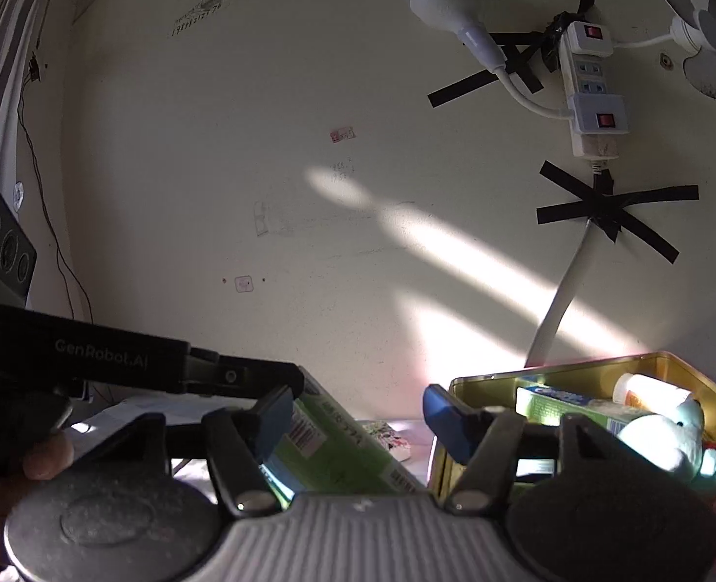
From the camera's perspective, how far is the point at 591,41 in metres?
0.247

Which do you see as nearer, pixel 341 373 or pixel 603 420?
pixel 603 420

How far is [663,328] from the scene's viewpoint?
33.4 centimetres

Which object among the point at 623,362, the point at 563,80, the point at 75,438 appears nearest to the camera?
the point at 563,80

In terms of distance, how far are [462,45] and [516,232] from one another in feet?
0.787

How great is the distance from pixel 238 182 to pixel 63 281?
587 mm

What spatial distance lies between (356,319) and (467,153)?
9.88 inches

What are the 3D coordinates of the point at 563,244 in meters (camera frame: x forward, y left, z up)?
(0.367, -0.235, 0.056)

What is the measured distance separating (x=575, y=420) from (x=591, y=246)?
1.174 ft

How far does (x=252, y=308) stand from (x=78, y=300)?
566mm

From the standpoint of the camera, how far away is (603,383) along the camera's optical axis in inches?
14.55

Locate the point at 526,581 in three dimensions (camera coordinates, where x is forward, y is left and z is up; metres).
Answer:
(0.034, -0.023, -0.039)

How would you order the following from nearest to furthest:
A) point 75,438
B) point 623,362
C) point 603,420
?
point 603,420 → point 623,362 → point 75,438

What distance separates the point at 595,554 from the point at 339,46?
521 millimetres

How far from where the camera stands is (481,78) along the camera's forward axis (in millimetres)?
358

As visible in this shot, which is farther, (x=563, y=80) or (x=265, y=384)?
(x=563, y=80)

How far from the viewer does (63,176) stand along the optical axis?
0.665 metres

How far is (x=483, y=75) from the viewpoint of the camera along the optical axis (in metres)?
0.356

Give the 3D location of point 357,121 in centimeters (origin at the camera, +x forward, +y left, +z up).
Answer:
(42.1, 0.1, 21.2)

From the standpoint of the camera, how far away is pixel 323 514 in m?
0.049

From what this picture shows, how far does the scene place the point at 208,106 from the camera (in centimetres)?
48.6

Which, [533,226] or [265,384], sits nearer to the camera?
[265,384]

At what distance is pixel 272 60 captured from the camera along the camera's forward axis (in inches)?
17.21
